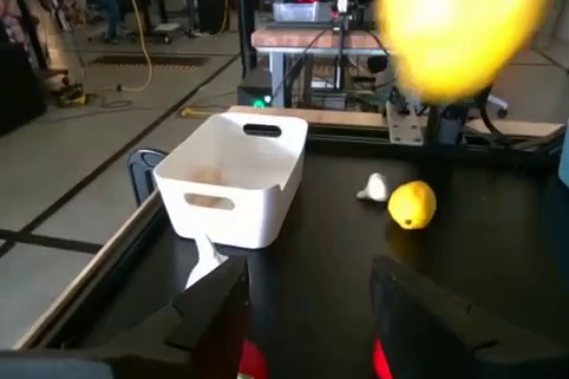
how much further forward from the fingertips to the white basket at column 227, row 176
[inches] 15.4 inches.
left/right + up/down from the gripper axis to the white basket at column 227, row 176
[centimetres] Left: 7.9 centimetres, then down: 7.7 centimetres.
